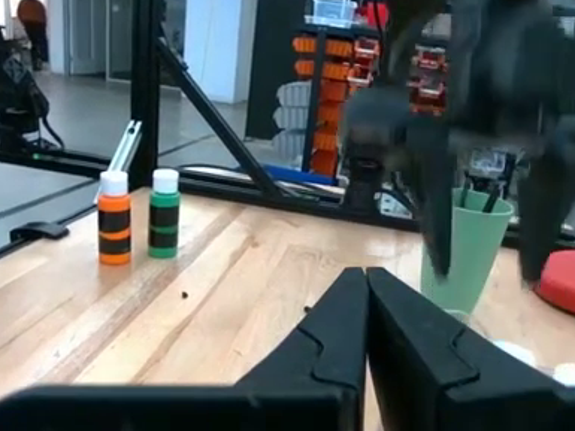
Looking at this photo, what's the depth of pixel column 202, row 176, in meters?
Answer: The camera is 0.833 meters from pixel column 202, row 176.
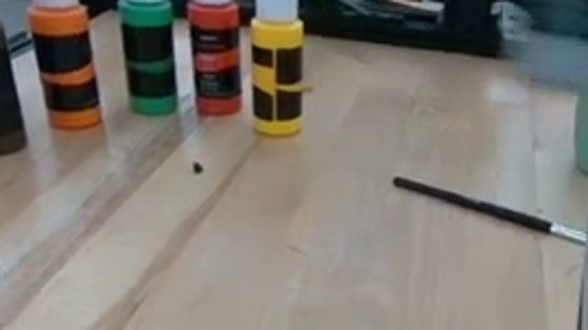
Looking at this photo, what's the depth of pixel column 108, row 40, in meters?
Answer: The camera is 0.688 meters from pixel column 108, row 40.
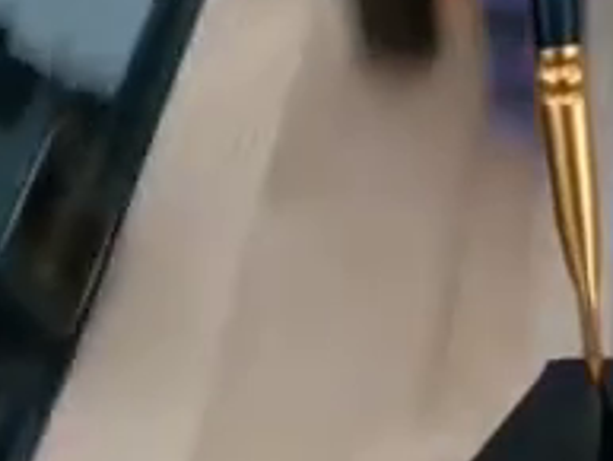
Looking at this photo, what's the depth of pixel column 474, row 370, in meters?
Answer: The camera is 0.296 meters from pixel column 474, row 370.
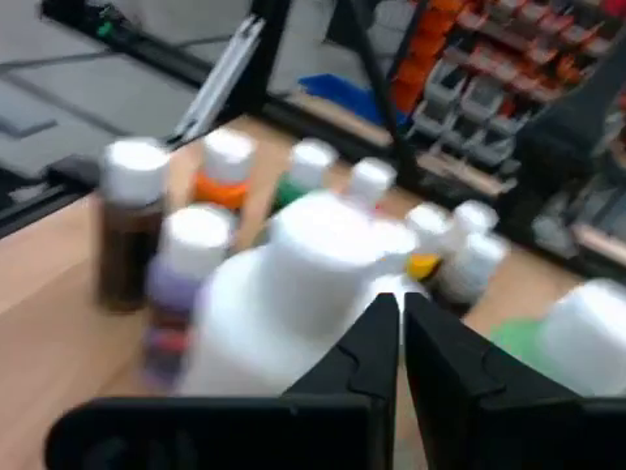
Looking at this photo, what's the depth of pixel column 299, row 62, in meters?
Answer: The camera is 3.475 meters from pixel column 299, row 62.
